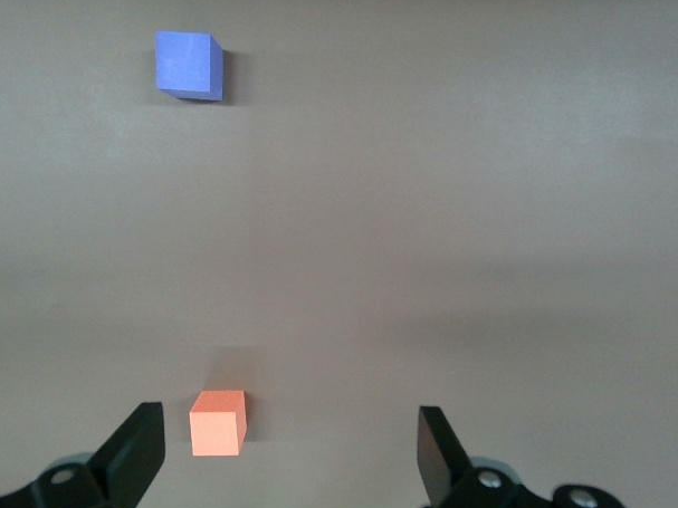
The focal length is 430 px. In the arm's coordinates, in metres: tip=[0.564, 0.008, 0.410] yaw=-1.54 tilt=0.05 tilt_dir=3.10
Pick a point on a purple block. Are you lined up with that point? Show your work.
Purple block: pixel (189, 65)
Spot straight below the gripper: (313, 249)
Error right in the picture ≈ -0.130 m
Error up in the picture ≈ 0.214 m
Picture right, in the arm's axes = (cos(yaw), sin(yaw)) = (cos(-1.54), sin(-1.54)) = (0.031, -1.000)
Picture up, in the arm's axes = (-sin(yaw), cos(yaw)) = (1.000, 0.031)
Move = error right * picture right + error up * picture up = -0.130 * (0.031, -1.000) + 0.214 * (1.000, 0.031) = (0.210, 0.137) m
Goal = tip + move = (0.564, 0.008) + (0.210, 0.137) = (0.774, 0.145) m
Length of the move = sqrt(0.210^2 + 0.137^2) = 0.251 m
Lined up (within 0.02 m)? 0.251 >= 0.02, so no
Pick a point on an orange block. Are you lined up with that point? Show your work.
Orange block: pixel (219, 423)
Spot straight below the gripper: (313, 249)
Error right in the picture ≈ -0.122 m
Error up in the picture ≈ -0.217 m
Picture right, in the arm's axes = (cos(yaw), sin(yaw)) = (cos(-1.54), sin(-1.54)) = (0.031, -1.000)
Picture up, in the arm's axes = (-sin(yaw), cos(yaw)) = (1.000, 0.031)
Move = error right * picture right + error up * picture up = -0.122 * (0.031, -1.000) + (-0.217) * (1.000, 0.031) = (-0.221, 0.115) m
Goal = tip + move = (0.564, 0.008) + (-0.221, 0.115) = (0.343, 0.123) m
Length of the move = sqrt((-0.221)^2 + 0.115^2) = 0.249 m
Lined up (within 0.02 m)? 0.249 >= 0.02, so no
